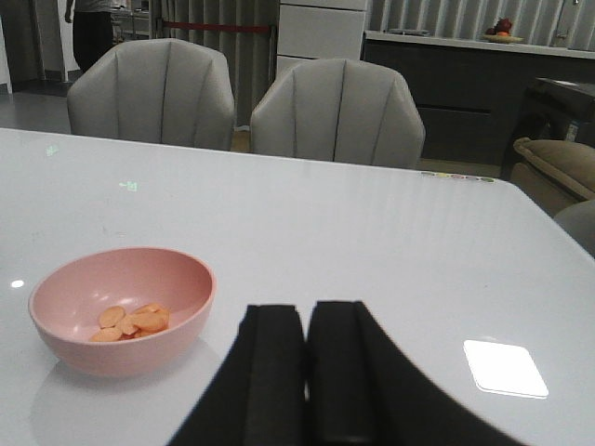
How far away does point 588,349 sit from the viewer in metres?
0.433

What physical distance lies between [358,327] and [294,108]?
4.125ft

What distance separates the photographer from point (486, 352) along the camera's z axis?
1.364ft

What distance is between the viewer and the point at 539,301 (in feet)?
1.656

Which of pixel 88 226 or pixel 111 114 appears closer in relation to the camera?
pixel 88 226

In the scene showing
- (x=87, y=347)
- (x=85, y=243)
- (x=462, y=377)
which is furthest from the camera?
(x=85, y=243)

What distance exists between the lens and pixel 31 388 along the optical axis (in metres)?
0.335

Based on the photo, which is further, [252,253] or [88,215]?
[88,215]

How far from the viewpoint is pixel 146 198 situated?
2.234ft

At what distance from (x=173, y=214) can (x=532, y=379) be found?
465 mm

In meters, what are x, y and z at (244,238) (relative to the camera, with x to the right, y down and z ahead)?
(-0.065, 0.033, 0.586)

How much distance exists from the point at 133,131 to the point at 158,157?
1.983ft

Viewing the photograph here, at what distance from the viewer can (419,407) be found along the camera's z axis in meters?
0.071

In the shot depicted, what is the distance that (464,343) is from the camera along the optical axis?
1.398 ft

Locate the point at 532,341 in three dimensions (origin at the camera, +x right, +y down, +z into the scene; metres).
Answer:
(0.225, 0.123, 0.438)

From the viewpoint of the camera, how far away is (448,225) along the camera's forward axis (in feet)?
2.217

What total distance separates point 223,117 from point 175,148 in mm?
377

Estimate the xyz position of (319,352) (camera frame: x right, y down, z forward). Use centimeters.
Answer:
(0.5, 2.8, 9.3)

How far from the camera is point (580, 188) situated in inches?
50.25

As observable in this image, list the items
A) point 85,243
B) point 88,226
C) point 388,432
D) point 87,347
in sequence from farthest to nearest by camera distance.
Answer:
point 88,226 > point 85,243 > point 87,347 > point 388,432

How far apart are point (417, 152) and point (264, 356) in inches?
46.90

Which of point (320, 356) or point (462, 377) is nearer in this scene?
point (320, 356)

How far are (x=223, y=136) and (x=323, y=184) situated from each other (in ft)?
1.893
